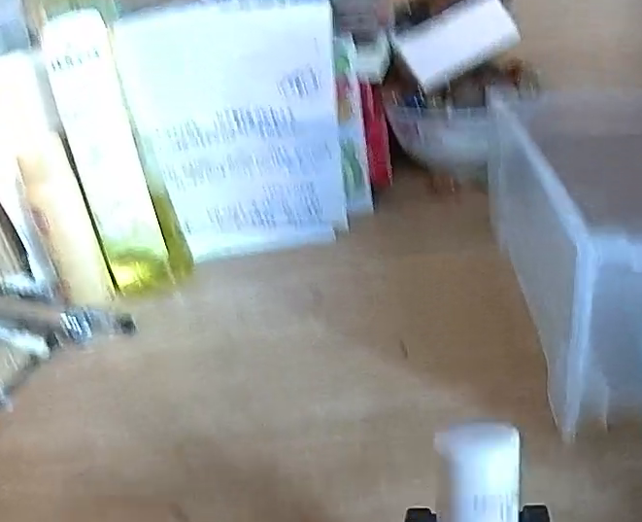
### is the camera less than 70 cm away from the spot at pixel (363,34)
(Y/N)
Y

### Checking: how far is the spot at pixel (397,174) from my camera right now?
41.0 cm

### How far back from the lens is the spot at pixel (236,421)?
23.2 cm

